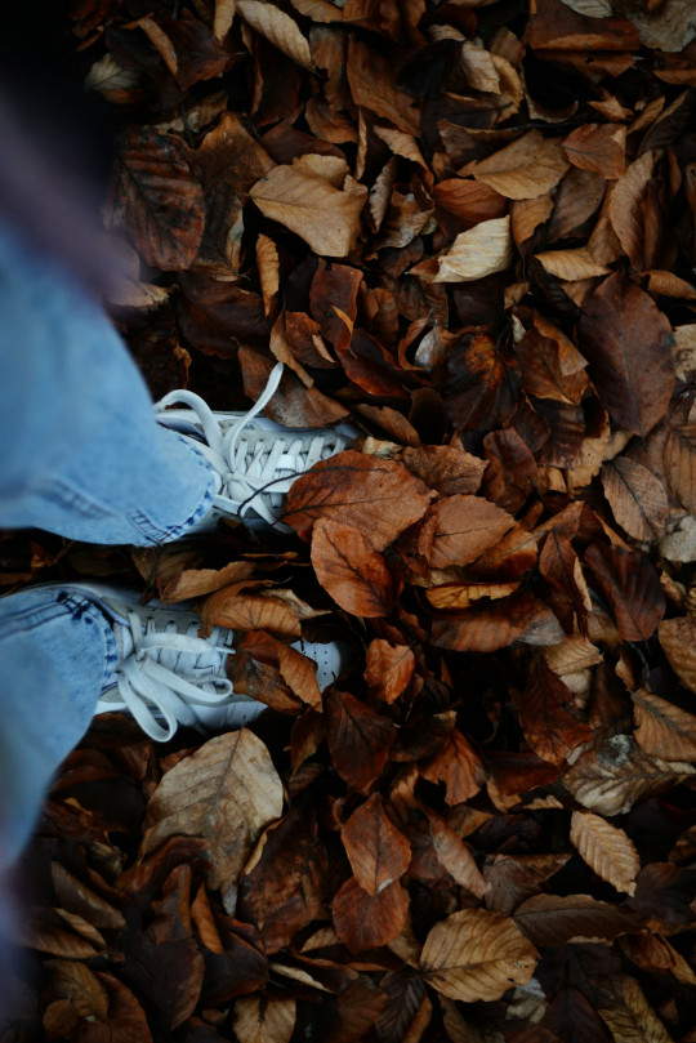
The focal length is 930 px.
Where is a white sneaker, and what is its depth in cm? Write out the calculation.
Pixel: (178, 665)
Endpoints: (52, 585), (322, 689)
Apparent span = sqrt((322 - 52)^2 + (689 - 585)^2) = 289 px
True span: about 21.1 cm
Distance = focal length * true span / apparent span = 930 * 21.1 / 289 = 67.9 cm
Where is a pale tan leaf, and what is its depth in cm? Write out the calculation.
Pixel: (218, 803)
Endpoints: (145, 855), (259, 739)
Apparent span = sqrt((259 - 145)^2 + (855 - 739)^2) = 163 px
True span: about 11.4 cm
Distance = focal length * true span / apparent span = 930 * 11.4 / 163 = 65.0 cm
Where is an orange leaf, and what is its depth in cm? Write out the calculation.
Pixel: (357, 497)
Endpoints: (288, 495), (431, 498)
Apparent span = sqrt((431 - 288)^2 + (498 - 495)^2) = 143 px
True span: about 10.0 cm
Distance = focal length * true span / apparent span = 930 * 10.0 / 143 = 65.0 cm
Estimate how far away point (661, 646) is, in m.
0.702
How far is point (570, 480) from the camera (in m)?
0.693
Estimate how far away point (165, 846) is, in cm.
64.3
